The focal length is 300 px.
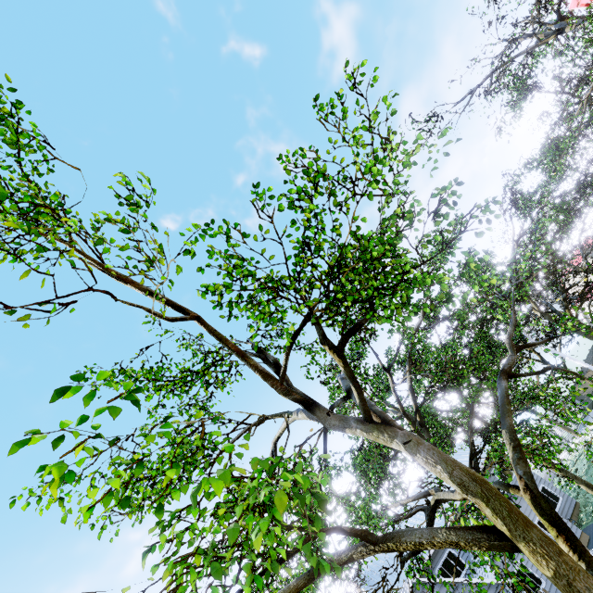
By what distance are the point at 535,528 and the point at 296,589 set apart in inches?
160

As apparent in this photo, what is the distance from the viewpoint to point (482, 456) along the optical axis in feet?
83.7

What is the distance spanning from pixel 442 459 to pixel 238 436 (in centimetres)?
542

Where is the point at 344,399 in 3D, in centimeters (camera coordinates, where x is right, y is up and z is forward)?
(117, -254, 729)

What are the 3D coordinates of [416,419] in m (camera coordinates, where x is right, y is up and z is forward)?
(5.90, -6.04, 14.59)

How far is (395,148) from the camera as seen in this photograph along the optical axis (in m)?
5.34

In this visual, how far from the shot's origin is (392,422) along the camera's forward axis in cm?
564

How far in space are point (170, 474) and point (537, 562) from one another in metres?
4.75

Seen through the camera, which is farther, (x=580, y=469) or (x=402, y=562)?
(x=580, y=469)

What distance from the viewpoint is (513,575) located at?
6047 millimetres

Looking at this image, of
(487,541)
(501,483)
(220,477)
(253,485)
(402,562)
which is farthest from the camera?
(402,562)

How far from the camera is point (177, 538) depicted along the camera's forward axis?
2.94 metres

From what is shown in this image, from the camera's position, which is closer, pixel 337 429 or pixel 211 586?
pixel 211 586

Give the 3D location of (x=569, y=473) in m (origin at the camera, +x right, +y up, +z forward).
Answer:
(15.89, -10.33, 17.27)

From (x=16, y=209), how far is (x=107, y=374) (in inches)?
258

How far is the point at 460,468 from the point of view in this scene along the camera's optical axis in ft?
15.1

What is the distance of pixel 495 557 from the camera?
6.43m

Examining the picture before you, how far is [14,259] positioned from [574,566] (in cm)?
1015

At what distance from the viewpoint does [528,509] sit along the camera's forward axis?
2012 cm

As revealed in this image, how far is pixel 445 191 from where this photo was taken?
16.4 ft

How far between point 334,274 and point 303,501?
482 centimetres

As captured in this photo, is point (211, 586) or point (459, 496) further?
point (459, 496)

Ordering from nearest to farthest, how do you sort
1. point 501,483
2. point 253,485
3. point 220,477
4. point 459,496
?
point 220,477, point 253,485, point 459,496, point 501,483
